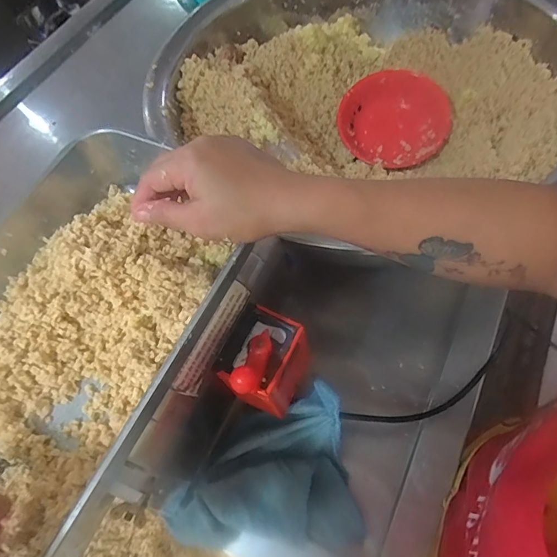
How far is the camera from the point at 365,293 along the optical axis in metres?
0.612

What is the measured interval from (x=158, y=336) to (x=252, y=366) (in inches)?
3.23

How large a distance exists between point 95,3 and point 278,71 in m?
0.615

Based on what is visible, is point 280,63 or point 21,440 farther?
point 280,63

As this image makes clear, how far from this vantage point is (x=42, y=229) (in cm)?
38.9

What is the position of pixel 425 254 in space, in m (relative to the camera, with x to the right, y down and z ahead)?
(0.110, -0.017, 0.318)

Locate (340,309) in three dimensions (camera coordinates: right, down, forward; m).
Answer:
(0.092, 0.046, 0.630)

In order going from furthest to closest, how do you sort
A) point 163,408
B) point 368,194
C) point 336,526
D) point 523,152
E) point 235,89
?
1. point 235,89
2. point 523,152
3. point 336,526
4. point 163,408
5. point 368,194

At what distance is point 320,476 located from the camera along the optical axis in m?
0.474

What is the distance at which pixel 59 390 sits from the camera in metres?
0.349

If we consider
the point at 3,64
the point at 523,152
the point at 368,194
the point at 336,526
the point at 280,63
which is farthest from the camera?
the point at 3,64

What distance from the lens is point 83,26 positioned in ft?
3.316

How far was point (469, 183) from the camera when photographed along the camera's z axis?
1.040 feet

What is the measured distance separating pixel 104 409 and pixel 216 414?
0.187 meters

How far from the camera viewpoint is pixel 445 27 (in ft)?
2.511

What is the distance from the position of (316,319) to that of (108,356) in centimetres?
34.8

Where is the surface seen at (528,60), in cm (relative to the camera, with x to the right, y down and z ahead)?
(38.4, -33.3, 65.8)

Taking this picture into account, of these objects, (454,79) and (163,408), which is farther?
(454,79)

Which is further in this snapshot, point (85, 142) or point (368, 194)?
point (85, 142)

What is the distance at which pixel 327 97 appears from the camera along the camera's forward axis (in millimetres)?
742

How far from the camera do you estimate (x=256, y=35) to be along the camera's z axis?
2.634 ft

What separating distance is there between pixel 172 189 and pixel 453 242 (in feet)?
0.678

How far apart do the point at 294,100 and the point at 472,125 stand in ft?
0.957
